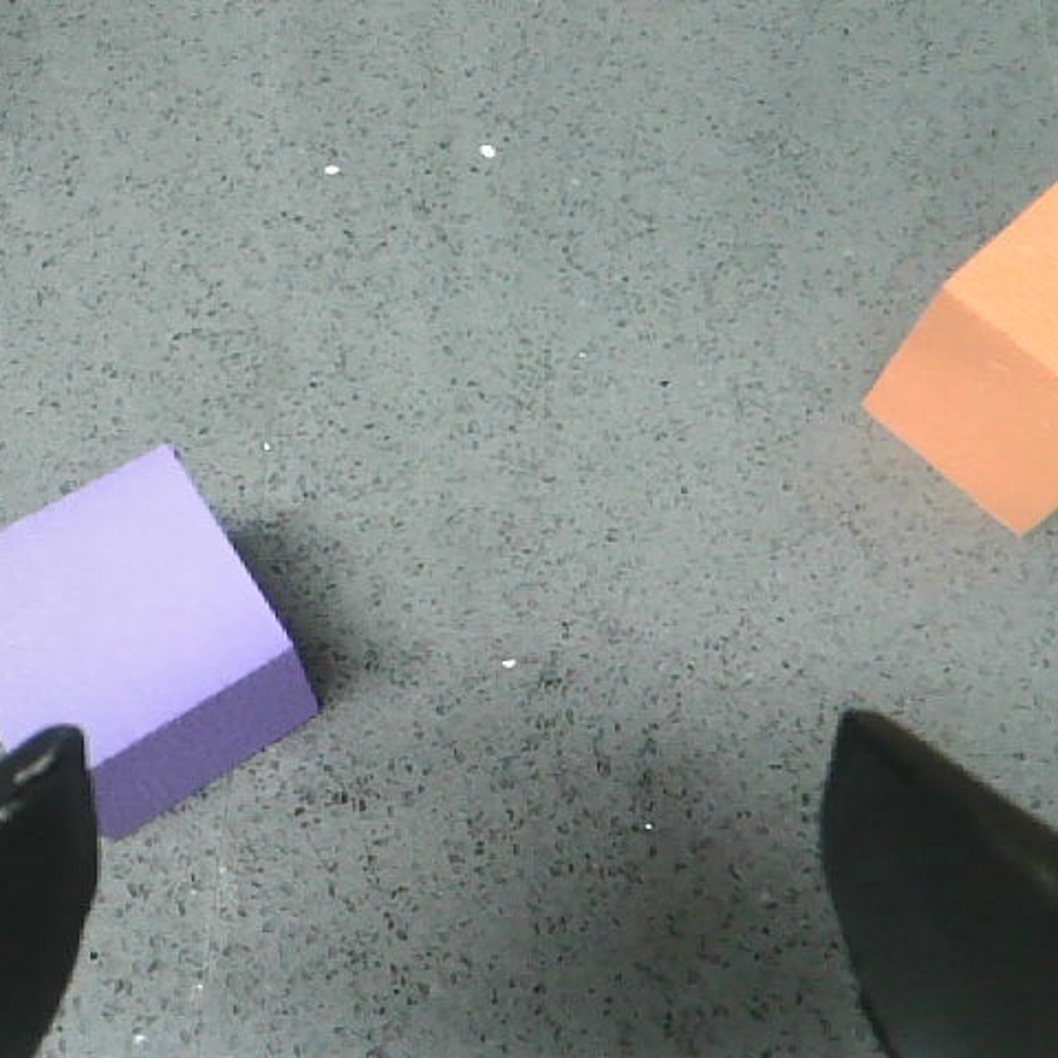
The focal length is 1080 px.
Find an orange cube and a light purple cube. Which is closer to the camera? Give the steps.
Orange cube: at (1028, 380), depth: about 27.7 cm
Light purple cube: at (106, 616), depth: about 23.9 cm
Depths: 23.9 < 27.7
Closer to the camera: light purple cube
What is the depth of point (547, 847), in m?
0.278
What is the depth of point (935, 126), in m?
0.380
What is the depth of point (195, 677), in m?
0.234
